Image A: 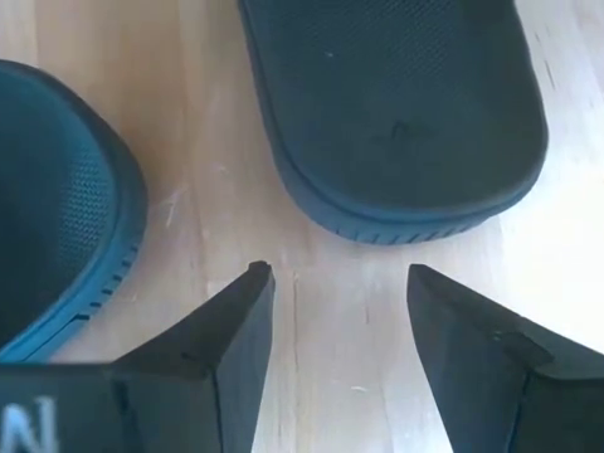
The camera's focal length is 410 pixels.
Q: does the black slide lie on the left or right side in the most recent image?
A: Right.
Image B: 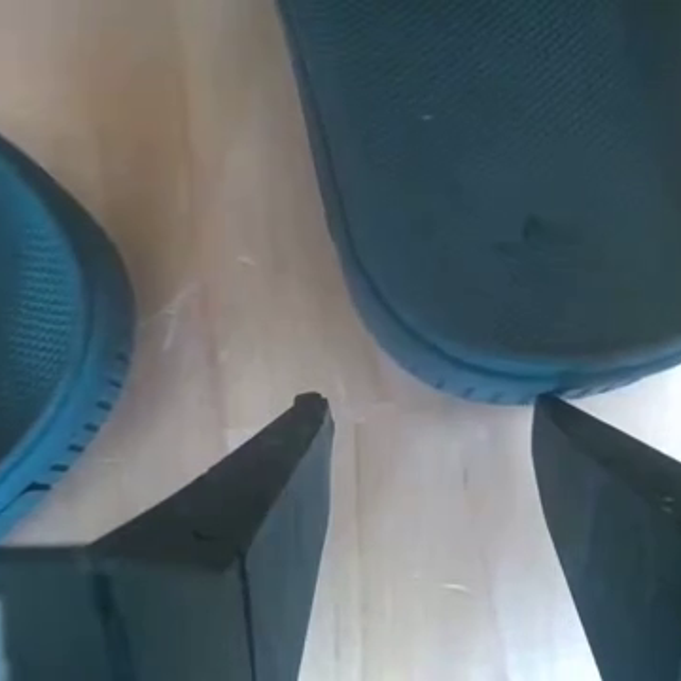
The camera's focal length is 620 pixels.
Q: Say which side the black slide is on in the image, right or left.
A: Right.
